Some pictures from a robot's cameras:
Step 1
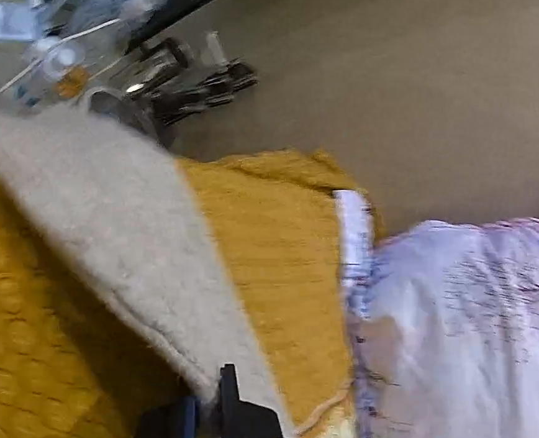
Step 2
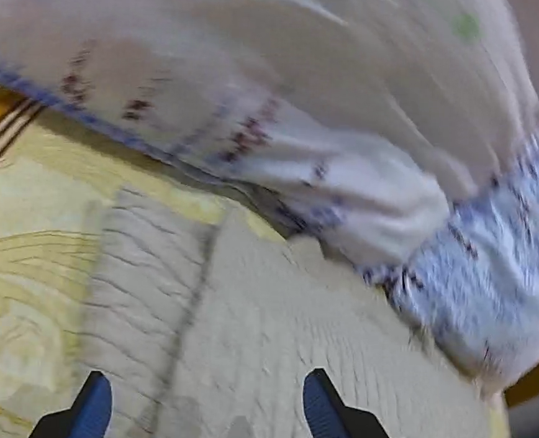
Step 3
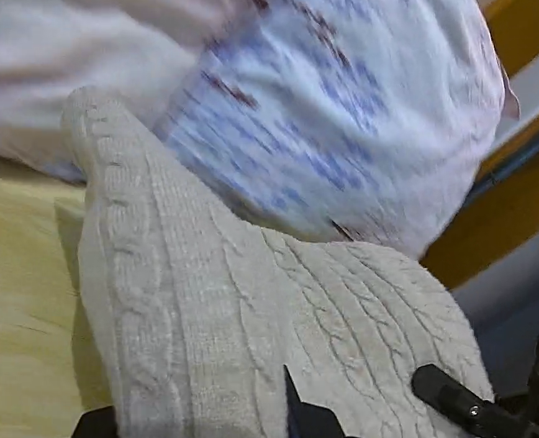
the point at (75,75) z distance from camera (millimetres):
185
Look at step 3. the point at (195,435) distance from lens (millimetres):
73
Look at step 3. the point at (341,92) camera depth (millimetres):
289
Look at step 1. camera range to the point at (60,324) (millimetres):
104
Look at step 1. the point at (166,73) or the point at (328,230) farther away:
point at (166,73)
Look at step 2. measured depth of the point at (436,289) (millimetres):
364
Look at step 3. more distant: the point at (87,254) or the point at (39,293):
point at (39,293)
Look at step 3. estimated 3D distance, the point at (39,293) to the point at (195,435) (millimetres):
140
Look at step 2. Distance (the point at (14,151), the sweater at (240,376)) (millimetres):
167
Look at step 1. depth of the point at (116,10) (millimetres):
398
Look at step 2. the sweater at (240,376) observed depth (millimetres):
175
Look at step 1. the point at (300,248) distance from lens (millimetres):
284
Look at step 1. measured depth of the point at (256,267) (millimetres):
223
